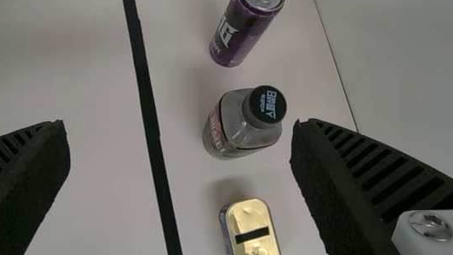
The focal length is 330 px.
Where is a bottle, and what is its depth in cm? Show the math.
Pixel: (242, 125)
Opposite edges: (239, 90), (249, 153)
Span in pixels = √((249 − 239)² + (153 − 90)²) = 64 px
Real span ≈ 6.8 cm
Depth = focal length × real span / span in pixels = 330 × 6.8 / 64 = 35.1 cm
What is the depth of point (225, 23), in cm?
41.0
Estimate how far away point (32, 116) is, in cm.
42.0
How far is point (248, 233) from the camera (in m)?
0.387
